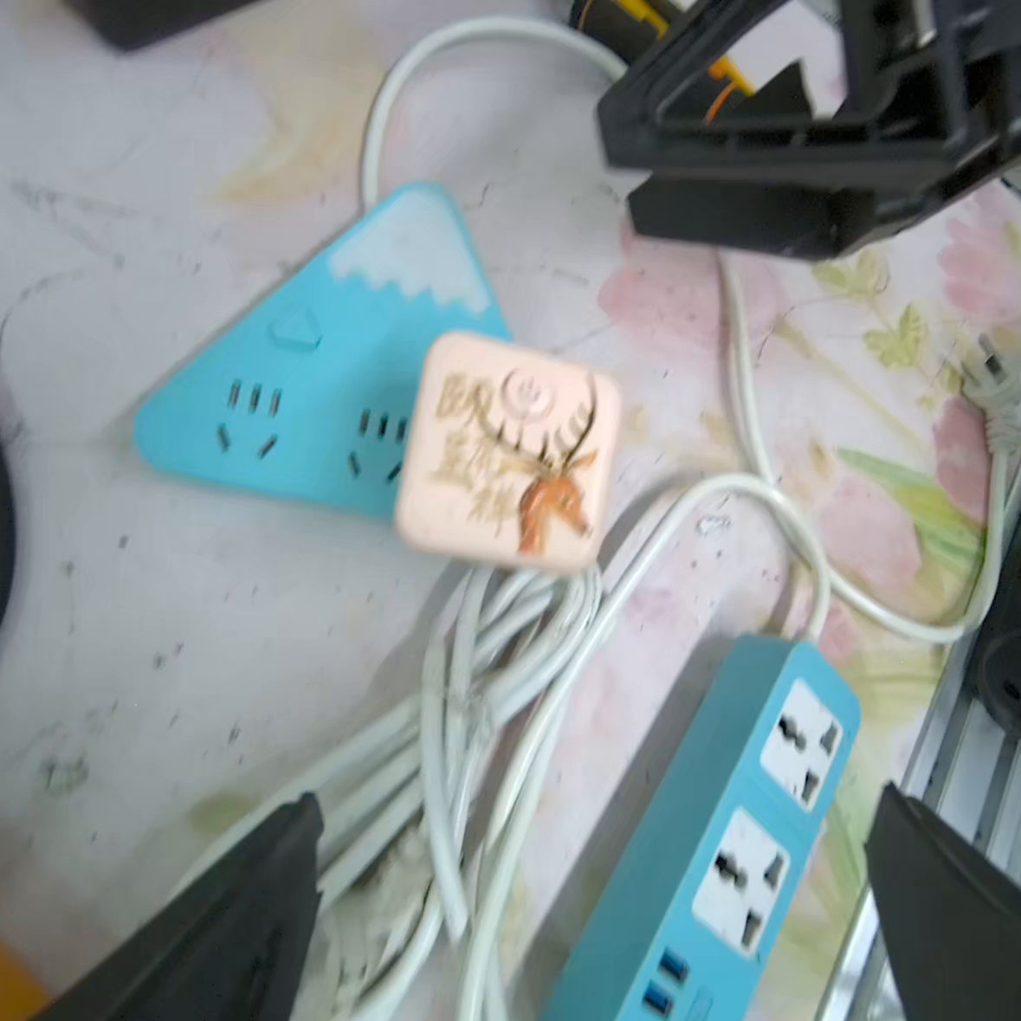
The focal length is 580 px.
Teleop here, how wide is the plug located at (x=510, y=449) so I can set the jaws?
[1] 5.4 cm
[2] 7.9 cm
[3] 3.7 cm
-> [1] 5.4 cm
How far away does the floral mat located at (x=668, y=295) sit from the point where this was shot?
[1] 30.7 cm
[2] 57.3 cm
-> [1] 30.7 cm
Pick the farther one: the blue socket located at (x=308, y=396) or the plug located at (x=510, y=449).
[1] the plug
[2] the blue socket
-> [2] the blue socket
